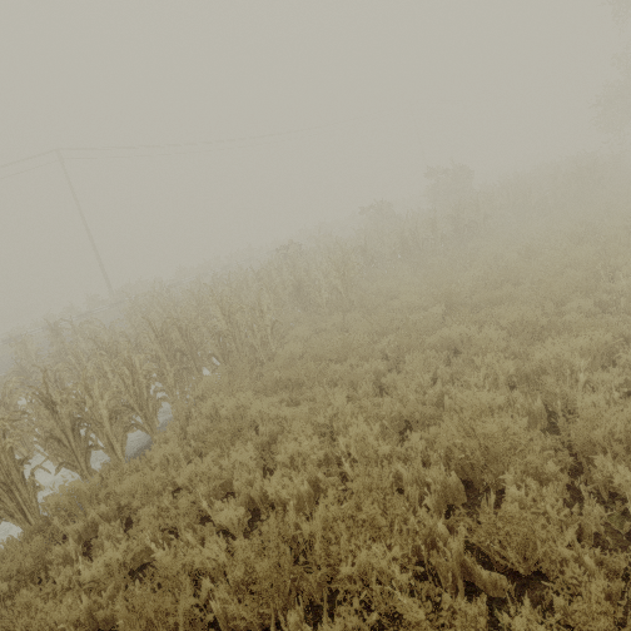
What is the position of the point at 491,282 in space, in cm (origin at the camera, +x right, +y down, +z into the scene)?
(416, -81, 995)

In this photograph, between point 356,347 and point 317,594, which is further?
point 356,347

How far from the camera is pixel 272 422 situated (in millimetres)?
6099

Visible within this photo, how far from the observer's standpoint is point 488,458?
13.5 feet

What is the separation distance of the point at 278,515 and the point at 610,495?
315 centimetres

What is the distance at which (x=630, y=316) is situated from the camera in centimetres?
704

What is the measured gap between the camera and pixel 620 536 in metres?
3.51

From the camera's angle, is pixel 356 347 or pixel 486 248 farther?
pixel 486 248

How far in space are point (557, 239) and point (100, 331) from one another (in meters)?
14.4

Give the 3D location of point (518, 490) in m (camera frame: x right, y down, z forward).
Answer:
(1.90, 1.65, 4.00)

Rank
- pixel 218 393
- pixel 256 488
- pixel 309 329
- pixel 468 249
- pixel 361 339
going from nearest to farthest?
pixel 256 488 < pixel 218 393 < pixel 361 339 < pixel 309 329 < pixel 468 249

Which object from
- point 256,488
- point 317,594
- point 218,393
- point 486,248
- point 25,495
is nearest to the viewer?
point 317,594

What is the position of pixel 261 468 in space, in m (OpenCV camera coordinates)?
(-0.75, 2.04, 5.37)

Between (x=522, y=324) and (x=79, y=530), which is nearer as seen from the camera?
(x=79, y=530)

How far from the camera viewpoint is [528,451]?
14.6ft

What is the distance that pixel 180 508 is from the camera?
455 centimetres

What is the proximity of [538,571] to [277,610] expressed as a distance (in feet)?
6.97

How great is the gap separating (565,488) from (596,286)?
17.0 ft

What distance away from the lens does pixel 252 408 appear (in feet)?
20.4

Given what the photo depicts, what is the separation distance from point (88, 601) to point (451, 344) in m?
6.55

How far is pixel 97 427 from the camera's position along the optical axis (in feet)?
21.1

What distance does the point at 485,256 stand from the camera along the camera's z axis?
38.0 ft

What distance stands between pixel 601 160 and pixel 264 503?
28.0 m
